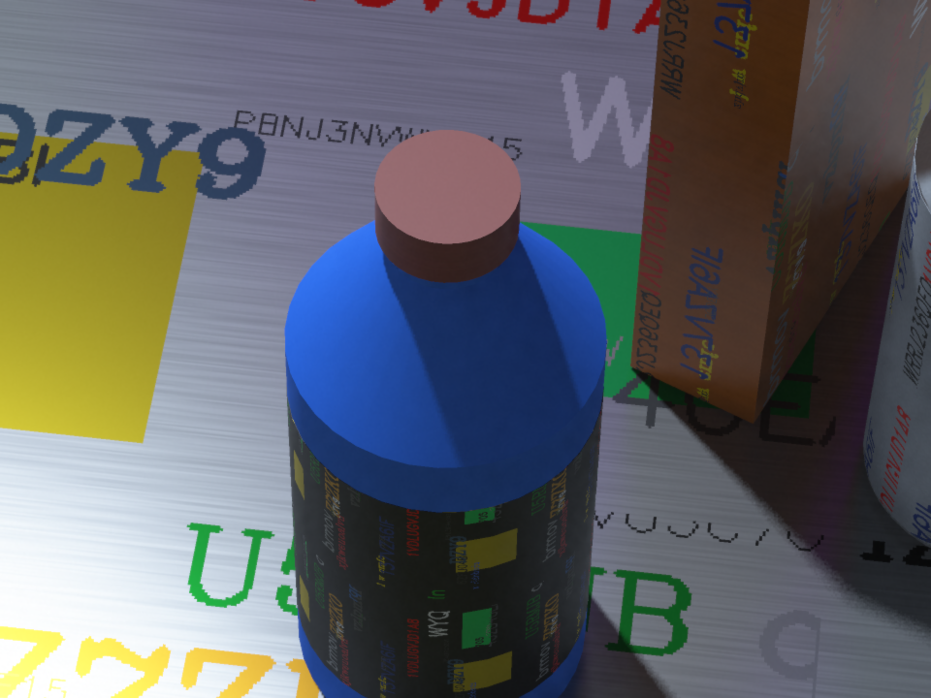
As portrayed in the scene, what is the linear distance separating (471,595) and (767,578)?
11.0cm

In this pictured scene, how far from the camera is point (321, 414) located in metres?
0.757

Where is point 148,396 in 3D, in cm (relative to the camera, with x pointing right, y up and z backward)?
(-8.0, -1.2, -90.5)

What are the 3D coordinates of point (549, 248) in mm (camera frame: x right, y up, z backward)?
(18, 22, -768)

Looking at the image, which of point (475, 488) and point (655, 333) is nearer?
point (475, 488)

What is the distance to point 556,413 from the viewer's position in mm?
755

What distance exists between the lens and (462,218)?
0.725 metres

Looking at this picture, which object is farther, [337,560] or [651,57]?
[651,57]

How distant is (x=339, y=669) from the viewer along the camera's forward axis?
0.834 metres

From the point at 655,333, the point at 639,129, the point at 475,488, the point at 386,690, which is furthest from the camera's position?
the point at 639,129

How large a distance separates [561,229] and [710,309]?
7.6 centimetres

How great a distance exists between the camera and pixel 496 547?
2.554ft

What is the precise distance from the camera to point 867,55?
0.842 meters

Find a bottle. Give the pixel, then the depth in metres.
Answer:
[444, 439], 0.748 metres

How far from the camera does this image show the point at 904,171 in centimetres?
93.4

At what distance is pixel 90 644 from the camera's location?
2.824ft

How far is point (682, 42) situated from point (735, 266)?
0.073 meters

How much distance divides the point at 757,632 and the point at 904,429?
2.41 inches
